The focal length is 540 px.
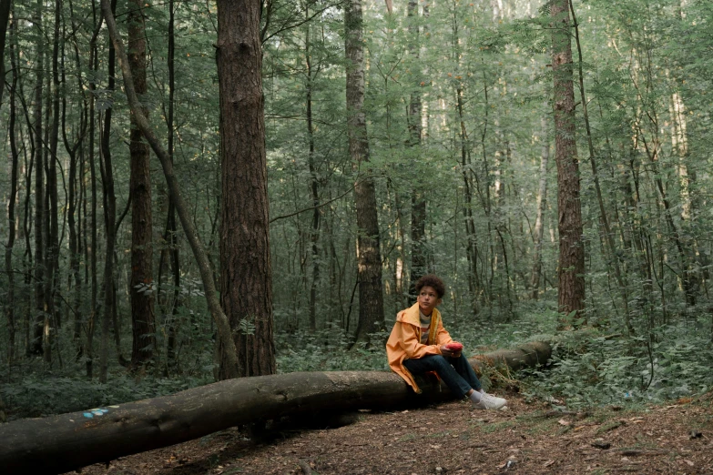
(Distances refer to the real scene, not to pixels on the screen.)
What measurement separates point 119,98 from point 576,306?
356 inches

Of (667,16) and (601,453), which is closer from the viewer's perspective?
(601,453)

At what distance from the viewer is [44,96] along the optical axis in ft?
30.9

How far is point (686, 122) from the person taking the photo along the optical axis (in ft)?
49.5

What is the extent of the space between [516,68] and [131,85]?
67.4ft

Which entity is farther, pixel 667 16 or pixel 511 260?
pixel 511 260

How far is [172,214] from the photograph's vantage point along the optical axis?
29.8 ft

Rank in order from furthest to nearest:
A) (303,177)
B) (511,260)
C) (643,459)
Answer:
(511,260) → (303,177) → (643,459)

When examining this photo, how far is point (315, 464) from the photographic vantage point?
170 inches

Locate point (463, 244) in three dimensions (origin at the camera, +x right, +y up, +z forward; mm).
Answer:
(3741, -240, 18984)

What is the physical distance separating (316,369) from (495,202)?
16.1 metres

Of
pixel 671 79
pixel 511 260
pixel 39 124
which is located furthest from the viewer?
pixel 511 260

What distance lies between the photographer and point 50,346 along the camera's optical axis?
378 inches

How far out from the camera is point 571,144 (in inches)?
415

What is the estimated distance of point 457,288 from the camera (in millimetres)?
19000

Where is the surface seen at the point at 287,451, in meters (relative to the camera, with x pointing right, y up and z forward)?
(-0.61, -1.88, 4.73)

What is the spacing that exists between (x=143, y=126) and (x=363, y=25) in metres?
7.10

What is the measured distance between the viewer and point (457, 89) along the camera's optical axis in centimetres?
1739

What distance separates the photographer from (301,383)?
17.1 feet

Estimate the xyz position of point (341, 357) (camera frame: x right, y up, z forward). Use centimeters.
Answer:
(-28, -217, 980)

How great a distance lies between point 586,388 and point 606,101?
229 inches

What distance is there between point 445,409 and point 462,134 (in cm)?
1369

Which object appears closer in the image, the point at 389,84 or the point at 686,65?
the point at 686,65
